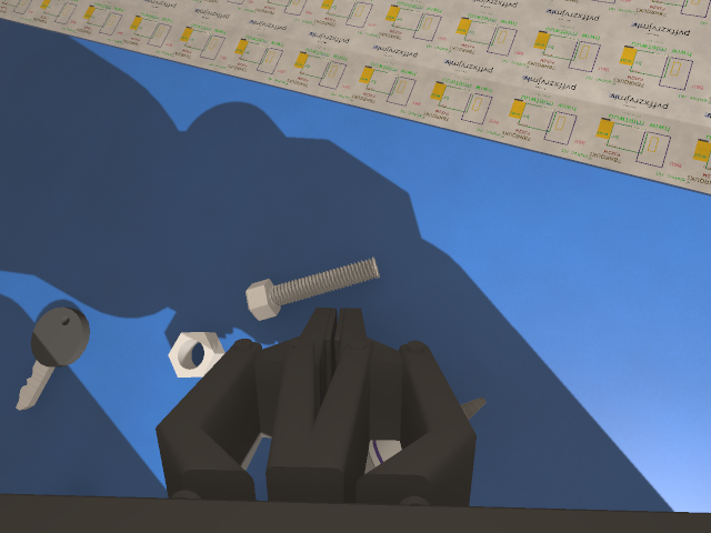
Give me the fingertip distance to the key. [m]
0.119

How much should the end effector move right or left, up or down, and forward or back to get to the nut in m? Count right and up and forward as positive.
[-0.059, -0.010, 0.008]

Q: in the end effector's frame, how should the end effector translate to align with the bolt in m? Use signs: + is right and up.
[-0.024, 0.012]

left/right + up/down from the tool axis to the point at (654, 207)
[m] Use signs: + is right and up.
[0.107, 0.044]

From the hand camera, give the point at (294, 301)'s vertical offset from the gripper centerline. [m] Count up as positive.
0.008

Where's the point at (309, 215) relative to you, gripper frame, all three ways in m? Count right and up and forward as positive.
[-0.014, 0.038, 0.032]

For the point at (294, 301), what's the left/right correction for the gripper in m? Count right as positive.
-0.018

